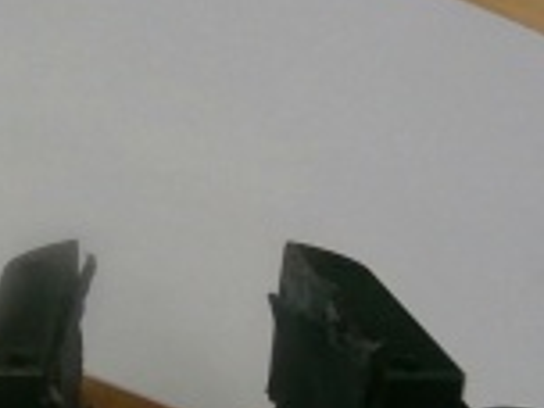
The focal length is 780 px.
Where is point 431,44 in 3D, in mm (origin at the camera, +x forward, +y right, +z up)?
(384, 69, 71)

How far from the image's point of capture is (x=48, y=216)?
11.34 inches

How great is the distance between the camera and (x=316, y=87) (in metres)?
0.35

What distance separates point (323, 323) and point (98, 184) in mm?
228

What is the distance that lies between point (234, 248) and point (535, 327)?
103 millimetres

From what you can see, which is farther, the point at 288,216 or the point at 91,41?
the point at 91,41

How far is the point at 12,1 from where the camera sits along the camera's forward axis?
0.38m

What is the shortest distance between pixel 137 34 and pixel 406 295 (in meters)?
0.18

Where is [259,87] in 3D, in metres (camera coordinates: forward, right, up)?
(0.352, -0.007, 0.050)

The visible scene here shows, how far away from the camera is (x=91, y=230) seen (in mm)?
286

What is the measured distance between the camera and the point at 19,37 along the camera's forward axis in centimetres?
36.2

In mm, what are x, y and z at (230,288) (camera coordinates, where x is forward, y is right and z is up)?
(276, -15, -30)

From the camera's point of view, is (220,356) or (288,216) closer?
(220,356)

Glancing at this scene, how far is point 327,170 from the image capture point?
0.32 m

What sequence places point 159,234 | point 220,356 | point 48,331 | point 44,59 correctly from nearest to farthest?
point 48,331
point 220,356
point 159,234
point 44,59

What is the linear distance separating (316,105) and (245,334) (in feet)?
0.40

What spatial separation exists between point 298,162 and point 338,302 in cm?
23.7

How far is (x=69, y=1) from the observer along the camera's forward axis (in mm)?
385

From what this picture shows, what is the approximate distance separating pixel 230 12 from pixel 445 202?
146 millimetres

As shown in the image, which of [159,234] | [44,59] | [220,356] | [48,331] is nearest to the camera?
[48,331]

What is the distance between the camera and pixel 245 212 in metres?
0.30

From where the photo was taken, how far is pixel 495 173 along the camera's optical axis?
0.33 m

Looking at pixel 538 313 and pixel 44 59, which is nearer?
pixel 538 313
